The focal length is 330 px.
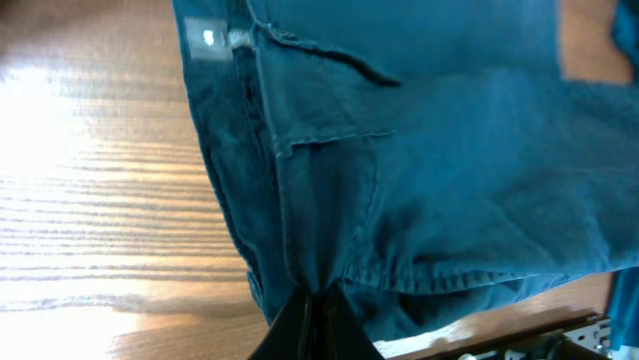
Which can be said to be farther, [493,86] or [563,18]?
[563,18]

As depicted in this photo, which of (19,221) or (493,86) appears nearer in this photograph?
(19,221)

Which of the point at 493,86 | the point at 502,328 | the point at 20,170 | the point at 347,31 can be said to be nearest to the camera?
the point at 20,170

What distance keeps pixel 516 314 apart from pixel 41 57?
578 mm

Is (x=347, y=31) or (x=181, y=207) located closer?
(x=181, y=207)

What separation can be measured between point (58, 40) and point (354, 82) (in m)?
0.244

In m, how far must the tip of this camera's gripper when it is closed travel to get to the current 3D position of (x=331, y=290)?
0.013

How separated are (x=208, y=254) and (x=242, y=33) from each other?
19.2cm

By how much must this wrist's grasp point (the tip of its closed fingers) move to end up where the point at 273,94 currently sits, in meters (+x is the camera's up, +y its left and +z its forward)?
(0.109, 0.039, 0.186)

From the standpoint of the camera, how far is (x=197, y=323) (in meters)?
0.277

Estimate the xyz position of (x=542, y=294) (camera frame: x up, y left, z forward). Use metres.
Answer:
(-0.161, -0.317, 0.456)

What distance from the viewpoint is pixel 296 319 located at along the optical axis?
0.226 feet

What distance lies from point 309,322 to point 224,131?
22.4cm

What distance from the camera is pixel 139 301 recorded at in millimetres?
258

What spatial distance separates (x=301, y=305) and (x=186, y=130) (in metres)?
0.229

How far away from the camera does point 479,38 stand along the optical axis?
15.31 inches

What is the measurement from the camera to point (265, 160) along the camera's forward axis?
0.875 ft

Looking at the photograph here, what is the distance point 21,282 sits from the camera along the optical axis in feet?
0.750

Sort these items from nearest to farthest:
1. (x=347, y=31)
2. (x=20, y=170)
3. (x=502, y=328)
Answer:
(x=20, y=170)
(x=347, y=31)
(x=502, y=328)

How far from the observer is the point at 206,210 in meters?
0.275

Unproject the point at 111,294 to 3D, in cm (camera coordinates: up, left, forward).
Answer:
(-8.8, 16.2, 25.0)

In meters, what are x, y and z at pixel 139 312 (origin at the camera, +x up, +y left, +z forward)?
(-0.106, 0.145, 0.258)

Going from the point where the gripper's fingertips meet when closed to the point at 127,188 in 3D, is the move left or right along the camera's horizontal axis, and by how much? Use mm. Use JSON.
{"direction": "left", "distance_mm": 149}

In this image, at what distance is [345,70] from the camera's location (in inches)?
12.78

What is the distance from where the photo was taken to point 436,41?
366 millimetres

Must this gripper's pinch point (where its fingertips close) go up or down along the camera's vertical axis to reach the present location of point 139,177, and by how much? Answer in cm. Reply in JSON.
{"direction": "up", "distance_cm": 3.7}

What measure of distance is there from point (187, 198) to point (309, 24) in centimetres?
19.5
